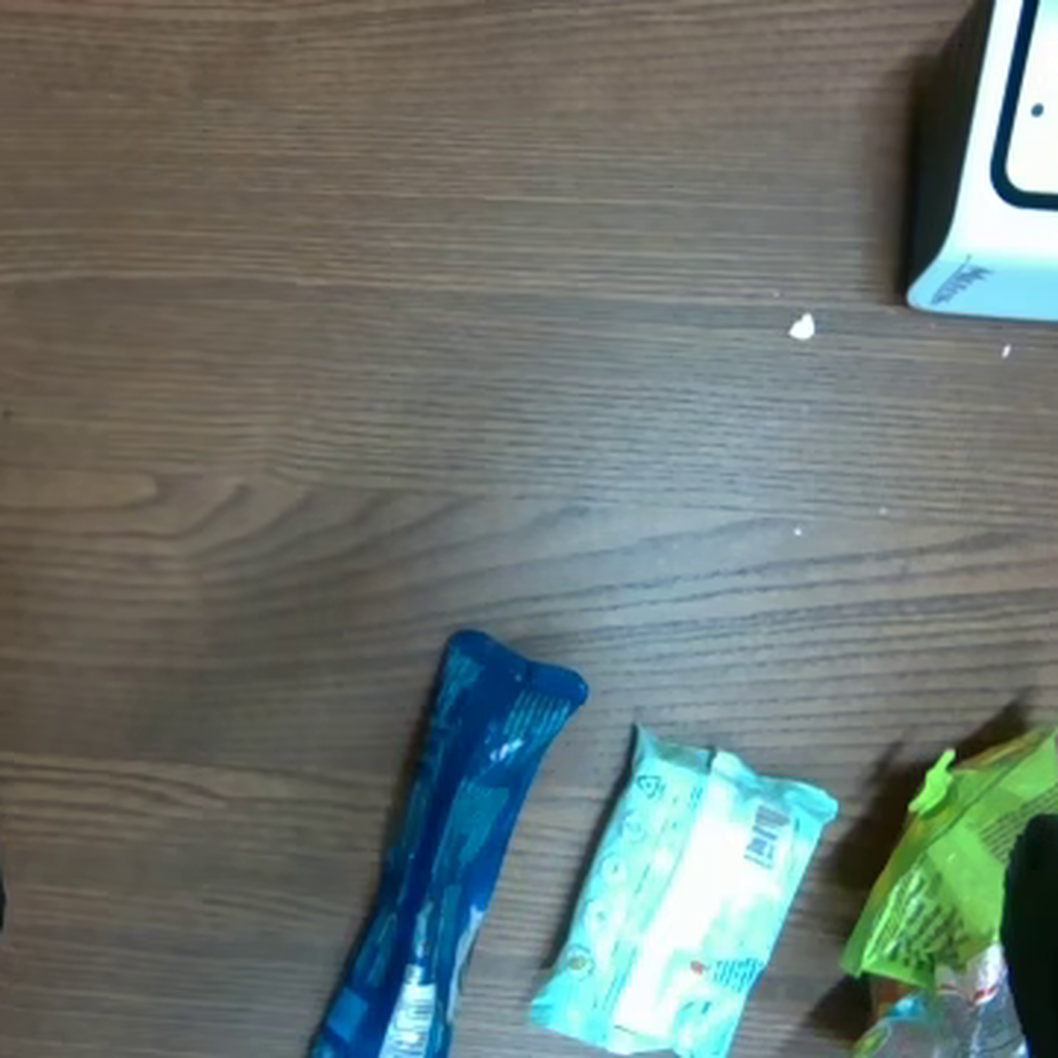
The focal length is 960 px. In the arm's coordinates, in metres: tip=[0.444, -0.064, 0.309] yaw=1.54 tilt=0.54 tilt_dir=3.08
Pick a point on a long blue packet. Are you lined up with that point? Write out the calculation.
Long blue packet: at (506, 700)
Where the gripper would land: (474, 679)
Offset right in the image ≈ 0.013 m
Offset up in the image ≈ -0.009 m
Image right, in the arm's axes = (cos(yaw), sin(yaw)) = (cos(1.54), sin(1.54)) = (0.031, 1.000)
Image up, in the arm's axes = (-sin(yaw), cos(yaw)) = (-1.000, 0.031)
Move = offset right × image right + offset up × image up = 0.013 × (0.031, 1.000) + (-0.009) × (-1.000, 0.031) = (0.009, 0.013) m
Goal = tip + move = (0.444, -0.064) + (0.009, 0.013) = (0.453, -0.051) m
Distance to move = √(0.009² + 0.013²) = 0.016 m
Lined up (within 0.02 m)? 0.016 < 0.02, so yes
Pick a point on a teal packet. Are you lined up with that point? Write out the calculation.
Teal packet: at (709, 839)
Where the gripper would land: (474, 679)
Offset right in the image ≈ 0.093 m
Offset up in the image ≈ -0.061 m
Image right, in the arm's axes = (cos(yaw), sin(yaw)) = (cos(1.54), sin(1.54)) = (0.031, 1.000)
Image up, in the arm's axes = (-sin(yaw), cos(yaw)) = (-1.000, 0.031)
Move = offset right × image right + offset up × image up = 0.093 × (0.031, 1.000) + (-0.061) × (-1.000, 0.031) = (0.064, 0.091) m
Goal = tip + move = (0.444, -0.064) + (0.064, 0.091) = (0.508, 0.027) m
Distance to move = √(0.064² + 0.091²) = 0.111 m
Lined up (within 0.02 m)? 0.111 ≥ 0.02, so no
